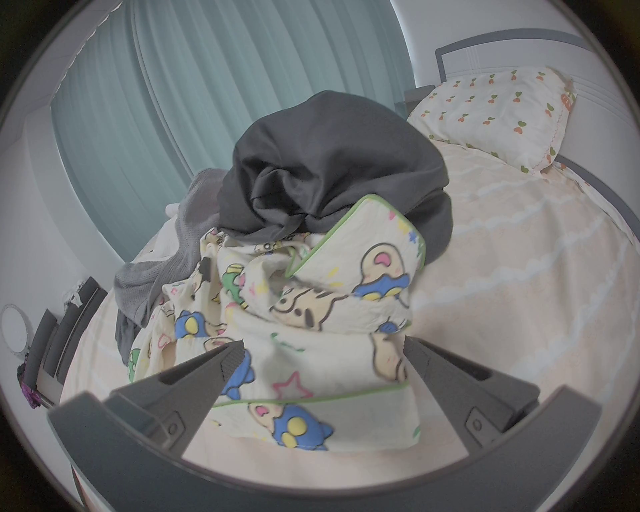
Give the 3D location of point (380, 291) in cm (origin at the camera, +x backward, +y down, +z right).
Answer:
(-9.7, 2.1, 3.6)

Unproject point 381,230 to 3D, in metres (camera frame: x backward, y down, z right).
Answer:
(-0.095, -0.015, 0.035)

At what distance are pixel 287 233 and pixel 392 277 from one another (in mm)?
93

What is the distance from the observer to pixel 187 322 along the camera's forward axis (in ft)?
0.38

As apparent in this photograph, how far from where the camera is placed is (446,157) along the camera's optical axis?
31.5 cm

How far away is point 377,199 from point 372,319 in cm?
6.8

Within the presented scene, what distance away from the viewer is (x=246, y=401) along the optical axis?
84mm

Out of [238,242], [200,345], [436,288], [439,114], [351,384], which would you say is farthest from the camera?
[439,114]

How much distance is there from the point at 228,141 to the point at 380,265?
1.27 meters

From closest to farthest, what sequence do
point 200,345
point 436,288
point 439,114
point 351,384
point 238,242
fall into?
point 351,384
point 200,345
point 436,288
point 238,242
point 439,114

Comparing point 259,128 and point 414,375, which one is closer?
point 414,375

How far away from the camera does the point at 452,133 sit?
39.7 centimetres

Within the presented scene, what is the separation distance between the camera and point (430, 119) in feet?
1.55

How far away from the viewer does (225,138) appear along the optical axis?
900 mm

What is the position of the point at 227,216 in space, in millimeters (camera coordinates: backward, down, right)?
(-177, -44, -103)

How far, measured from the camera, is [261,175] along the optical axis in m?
0.13

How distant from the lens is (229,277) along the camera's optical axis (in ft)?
0.47

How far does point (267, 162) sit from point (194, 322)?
14.2 centimetres

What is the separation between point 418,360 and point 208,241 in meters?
0.25

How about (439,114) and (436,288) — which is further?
(439,114)

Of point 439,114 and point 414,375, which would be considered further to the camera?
point 439,114

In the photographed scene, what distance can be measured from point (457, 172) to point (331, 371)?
0.39 metres

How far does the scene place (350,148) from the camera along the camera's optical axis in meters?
0.11
